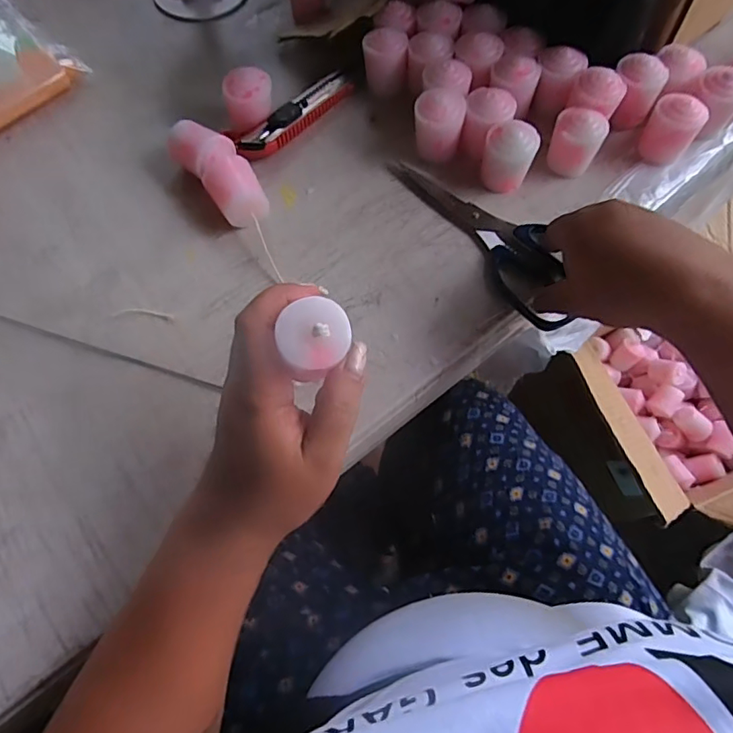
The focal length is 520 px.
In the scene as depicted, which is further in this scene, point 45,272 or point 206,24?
point 206,24

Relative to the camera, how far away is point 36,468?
1.097ft

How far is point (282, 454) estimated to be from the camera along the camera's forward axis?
238 millimetres

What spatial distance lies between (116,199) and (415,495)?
367mm

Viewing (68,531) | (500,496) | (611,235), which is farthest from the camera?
(500,496)

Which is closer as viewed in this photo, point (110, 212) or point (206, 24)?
point (110, 212)

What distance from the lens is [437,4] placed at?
441 mm

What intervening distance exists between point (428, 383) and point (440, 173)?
18.0 cm

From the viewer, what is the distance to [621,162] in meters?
0.426

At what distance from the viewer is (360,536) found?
50.8cm

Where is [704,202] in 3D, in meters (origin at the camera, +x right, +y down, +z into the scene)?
(0.350, -0.170, 0.542)

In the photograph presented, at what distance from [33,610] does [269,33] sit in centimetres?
51.3

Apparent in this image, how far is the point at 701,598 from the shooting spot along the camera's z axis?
70.9 centimetres

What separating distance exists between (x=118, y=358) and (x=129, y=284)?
62 millimetres

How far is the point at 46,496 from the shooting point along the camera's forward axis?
32.7cm

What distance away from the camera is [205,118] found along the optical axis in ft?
1.517

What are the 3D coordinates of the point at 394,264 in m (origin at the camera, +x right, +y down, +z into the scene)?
(0.021, -0.076, 0.388)

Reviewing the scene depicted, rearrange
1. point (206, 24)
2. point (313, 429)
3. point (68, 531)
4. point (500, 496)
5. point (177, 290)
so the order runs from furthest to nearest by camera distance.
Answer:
point (206, 24), point (500, 496), point (177, 290), point (68, 531), point (313, 429)

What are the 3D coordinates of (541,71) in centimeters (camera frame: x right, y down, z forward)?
(13.8, -23.3, 41.4)

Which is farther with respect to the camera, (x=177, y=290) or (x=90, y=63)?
(x=90, y=63)

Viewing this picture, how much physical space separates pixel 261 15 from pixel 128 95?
156 millimetres

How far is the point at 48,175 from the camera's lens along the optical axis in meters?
0.429

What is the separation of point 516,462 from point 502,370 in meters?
0.179
